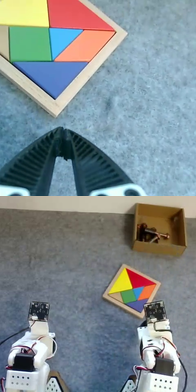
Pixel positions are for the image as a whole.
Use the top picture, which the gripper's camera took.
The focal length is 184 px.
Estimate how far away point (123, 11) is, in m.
0.22
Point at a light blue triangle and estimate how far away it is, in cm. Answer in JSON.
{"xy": [61, 38], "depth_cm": 17.4}
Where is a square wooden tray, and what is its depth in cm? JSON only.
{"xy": [64, 102], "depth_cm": 15.6}
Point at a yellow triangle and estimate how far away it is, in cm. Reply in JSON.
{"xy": [15, 14], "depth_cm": 17.2}
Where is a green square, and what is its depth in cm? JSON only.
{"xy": [29, 43], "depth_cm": 16.5}
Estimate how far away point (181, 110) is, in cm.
19.2
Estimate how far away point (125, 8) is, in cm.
22.1
